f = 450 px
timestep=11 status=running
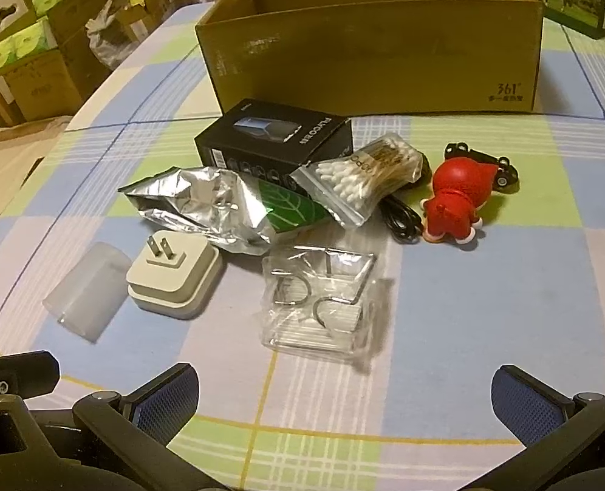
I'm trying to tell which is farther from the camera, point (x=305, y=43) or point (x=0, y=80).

Point (x=0, y=80).

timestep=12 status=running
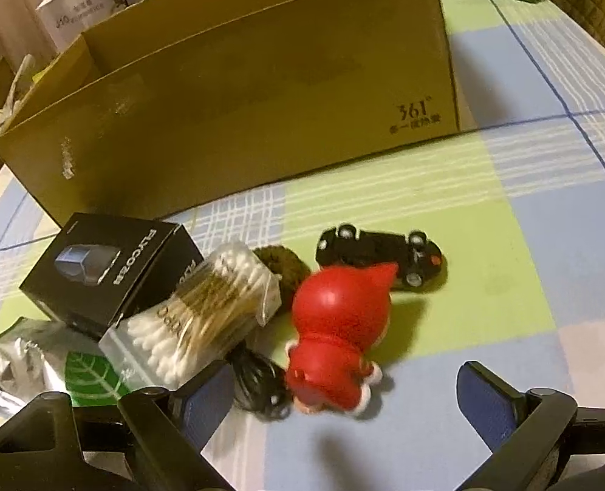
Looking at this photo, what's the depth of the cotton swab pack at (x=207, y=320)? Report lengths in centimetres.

Roughly 21.1 cm.

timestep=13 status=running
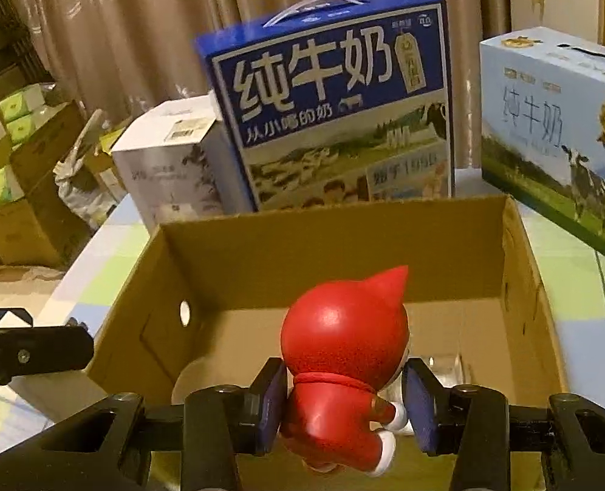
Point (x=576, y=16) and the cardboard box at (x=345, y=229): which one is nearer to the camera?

The cardboard box at (x=345, y=229).

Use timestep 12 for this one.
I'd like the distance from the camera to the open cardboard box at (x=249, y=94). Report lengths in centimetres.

Roughly 27.9 cm.

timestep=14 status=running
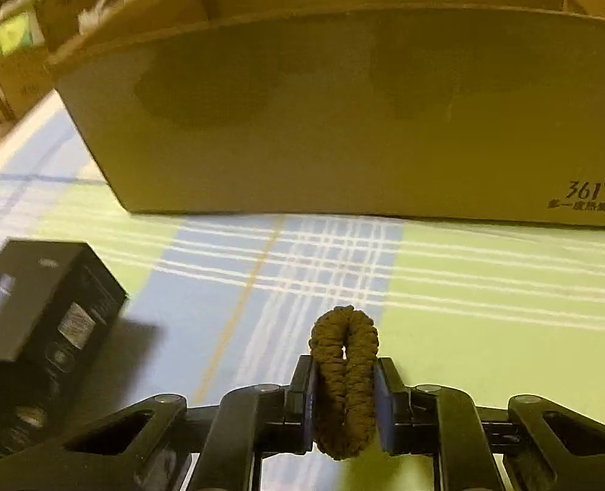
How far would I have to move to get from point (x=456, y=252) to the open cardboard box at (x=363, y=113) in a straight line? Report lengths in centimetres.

Roughly 9.1 cm.

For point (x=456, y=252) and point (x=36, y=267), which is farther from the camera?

Point (x=456, y=252).

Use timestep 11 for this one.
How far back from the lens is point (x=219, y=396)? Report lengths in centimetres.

Roughly 28.0 cm.

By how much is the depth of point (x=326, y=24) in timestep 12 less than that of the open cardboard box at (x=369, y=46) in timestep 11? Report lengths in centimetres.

15.1 cm.

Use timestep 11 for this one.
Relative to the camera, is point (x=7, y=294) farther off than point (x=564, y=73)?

Nope.

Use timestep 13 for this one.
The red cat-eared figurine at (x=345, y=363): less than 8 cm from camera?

Nope.

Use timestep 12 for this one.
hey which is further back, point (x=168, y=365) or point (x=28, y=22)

Point (x=28, y=22).

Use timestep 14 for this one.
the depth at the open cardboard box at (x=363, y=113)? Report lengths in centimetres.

Roughly 21.1 cm.

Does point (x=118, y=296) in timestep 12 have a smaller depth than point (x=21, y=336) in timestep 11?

Yep.

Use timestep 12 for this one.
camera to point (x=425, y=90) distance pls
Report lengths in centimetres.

Roughly 28.3 cm.

